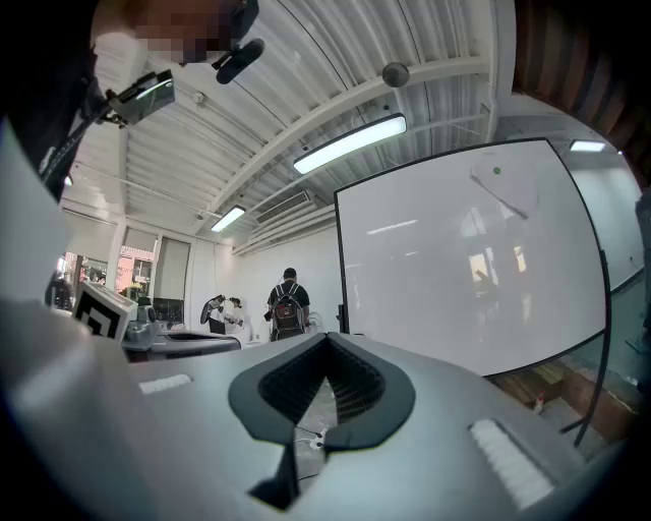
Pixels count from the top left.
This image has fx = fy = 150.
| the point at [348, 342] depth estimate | 9.0 centimeters. |
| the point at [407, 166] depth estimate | 59.1 centimeters. |
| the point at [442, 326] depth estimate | 43.1 centimeters. |
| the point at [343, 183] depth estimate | 220.2 centimeters. |
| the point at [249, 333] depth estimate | 341.6 centimeters. |
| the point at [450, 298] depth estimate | 43.7 centimeters. |
